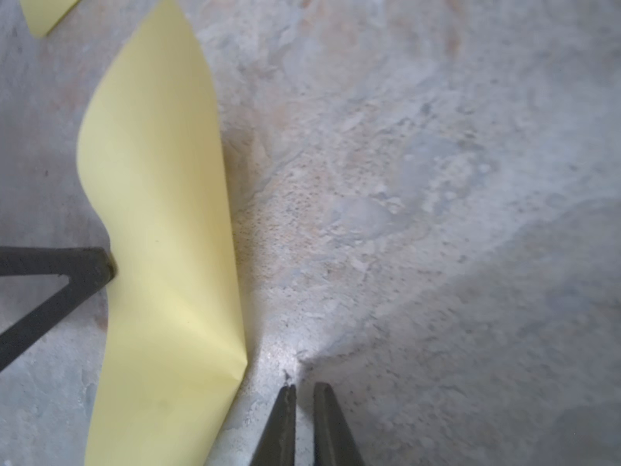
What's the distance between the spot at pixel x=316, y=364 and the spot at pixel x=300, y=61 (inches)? They're about 4.3 in apart.
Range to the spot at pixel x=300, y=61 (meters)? The spot at pixel x=300, y=61 sits about 0.104 m away.
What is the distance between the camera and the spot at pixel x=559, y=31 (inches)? The camera is 3.0 in from the spot at pixel x=559, y=31.
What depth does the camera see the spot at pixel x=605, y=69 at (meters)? The camera is 0.073 m from the spot at pixel x=605, y=69.
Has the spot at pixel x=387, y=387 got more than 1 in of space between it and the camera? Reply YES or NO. YES
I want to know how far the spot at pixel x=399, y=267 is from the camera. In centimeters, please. 8.8 cm from the camera.
